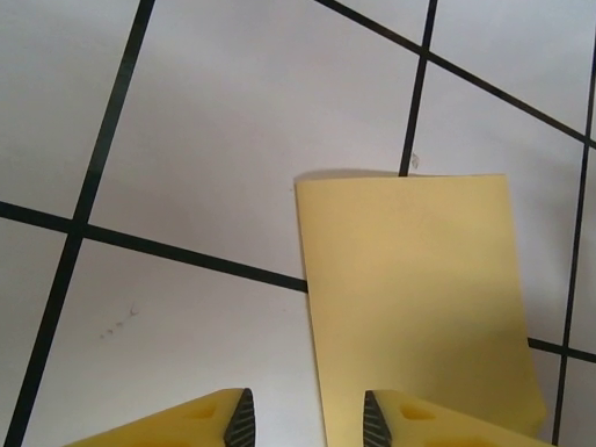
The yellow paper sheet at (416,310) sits 8.6 centimeters from the gripper's fingertips.
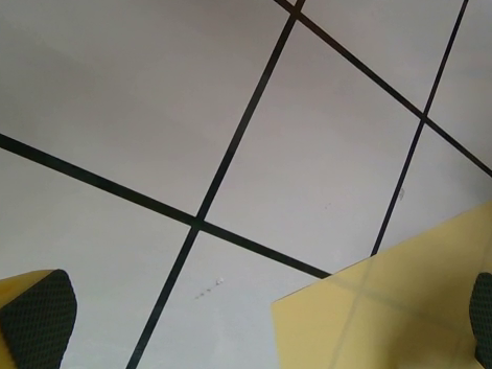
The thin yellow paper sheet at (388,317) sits 15.8 centimeters from the gripper's fingertips.
